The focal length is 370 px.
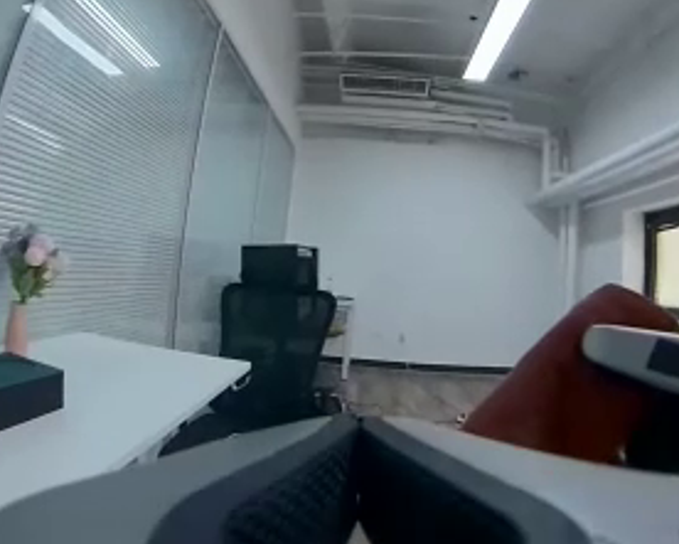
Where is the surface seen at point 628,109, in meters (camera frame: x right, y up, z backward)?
(2.635, 1.430, -2.625)

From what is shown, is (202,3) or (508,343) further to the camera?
(508,343)

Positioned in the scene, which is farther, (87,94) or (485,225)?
(485,225)

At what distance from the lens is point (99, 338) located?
1117 mm

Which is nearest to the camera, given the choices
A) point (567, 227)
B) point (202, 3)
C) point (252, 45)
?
point (202, 3)

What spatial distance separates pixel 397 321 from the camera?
4195mm

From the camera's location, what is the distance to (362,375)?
406.3cm

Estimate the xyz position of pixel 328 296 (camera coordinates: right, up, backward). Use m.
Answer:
(-0.051, -0.113, -1.691)

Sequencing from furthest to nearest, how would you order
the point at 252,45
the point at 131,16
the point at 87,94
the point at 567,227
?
the point at 567,227
the point at 252,45
the point at 131,16
the point at 87,94

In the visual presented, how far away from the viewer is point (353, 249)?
4188 mm

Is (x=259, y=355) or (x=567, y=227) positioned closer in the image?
(x=259, y=355)

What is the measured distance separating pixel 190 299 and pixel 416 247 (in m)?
2.795

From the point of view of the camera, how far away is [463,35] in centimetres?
309.4

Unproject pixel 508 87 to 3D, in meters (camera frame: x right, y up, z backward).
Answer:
(1.891, 2.050, -3.599)

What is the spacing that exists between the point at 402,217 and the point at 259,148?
1944 millimetres

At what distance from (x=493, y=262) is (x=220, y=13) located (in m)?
3.668

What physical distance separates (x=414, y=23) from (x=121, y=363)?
3.620m

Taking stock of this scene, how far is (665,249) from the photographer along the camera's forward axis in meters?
2.765

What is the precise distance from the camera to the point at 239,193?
99.28 inches

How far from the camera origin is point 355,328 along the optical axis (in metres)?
4.219

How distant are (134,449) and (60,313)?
0.773 m

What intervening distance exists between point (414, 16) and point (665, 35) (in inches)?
88.35

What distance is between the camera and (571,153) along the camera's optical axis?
3576mm
